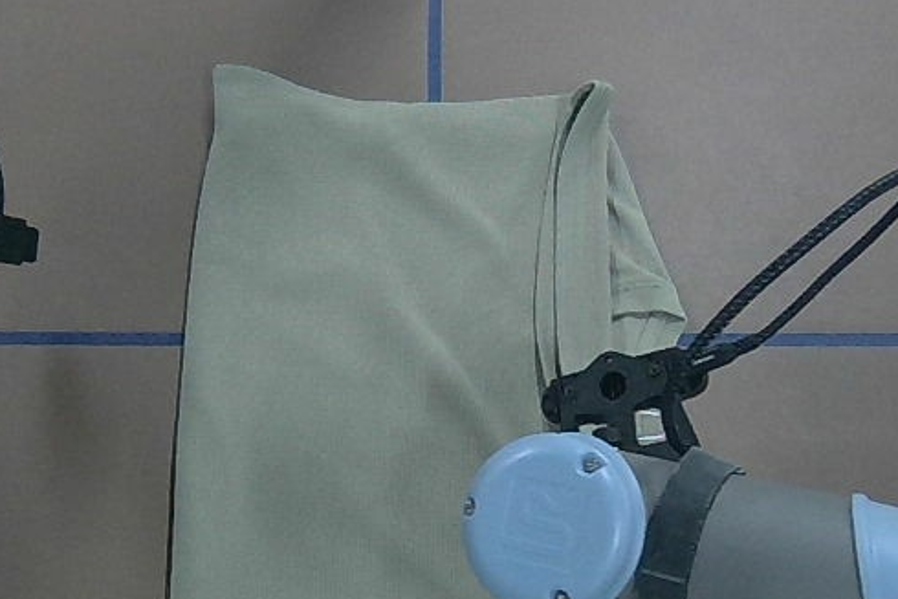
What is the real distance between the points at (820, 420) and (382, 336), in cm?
30.8
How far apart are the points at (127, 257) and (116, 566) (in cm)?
23.5
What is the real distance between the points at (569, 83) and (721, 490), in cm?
55.5
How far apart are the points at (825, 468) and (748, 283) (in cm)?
15.0
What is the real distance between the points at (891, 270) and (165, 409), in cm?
52.7
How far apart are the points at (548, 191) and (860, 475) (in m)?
0.301
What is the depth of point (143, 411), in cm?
88.3
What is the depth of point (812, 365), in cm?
89.5
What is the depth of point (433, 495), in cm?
85.3
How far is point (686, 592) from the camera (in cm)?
50.3
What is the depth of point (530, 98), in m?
0.958
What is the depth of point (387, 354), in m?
0.883
